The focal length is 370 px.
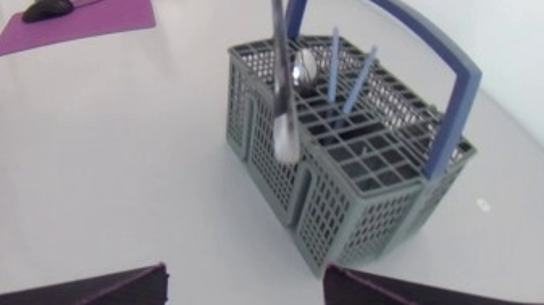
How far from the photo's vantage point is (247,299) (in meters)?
0.291

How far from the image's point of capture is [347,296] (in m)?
0.094

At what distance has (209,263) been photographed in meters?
0.312

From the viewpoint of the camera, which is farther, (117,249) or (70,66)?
(70,66)

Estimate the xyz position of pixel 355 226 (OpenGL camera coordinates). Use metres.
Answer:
(0.062, -0.054, -0.261)

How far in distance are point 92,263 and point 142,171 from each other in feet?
0.399

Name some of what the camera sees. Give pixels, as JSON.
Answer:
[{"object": "silver utensil", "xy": [278, 52]}]

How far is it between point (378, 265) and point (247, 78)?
215 mm

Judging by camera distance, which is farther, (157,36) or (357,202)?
(157,36)

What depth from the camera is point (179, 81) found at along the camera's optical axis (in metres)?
0.520

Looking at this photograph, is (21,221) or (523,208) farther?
(523,208)

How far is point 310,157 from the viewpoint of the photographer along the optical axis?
0.276 meters

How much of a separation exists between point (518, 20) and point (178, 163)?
0.650m

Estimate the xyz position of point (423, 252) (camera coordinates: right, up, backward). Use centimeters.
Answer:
(15.9, -10.1, -34.9)

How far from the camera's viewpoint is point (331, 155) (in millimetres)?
268

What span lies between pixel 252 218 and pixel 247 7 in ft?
1.884

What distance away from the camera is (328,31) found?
2.387 ft

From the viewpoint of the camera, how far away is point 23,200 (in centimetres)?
32.8
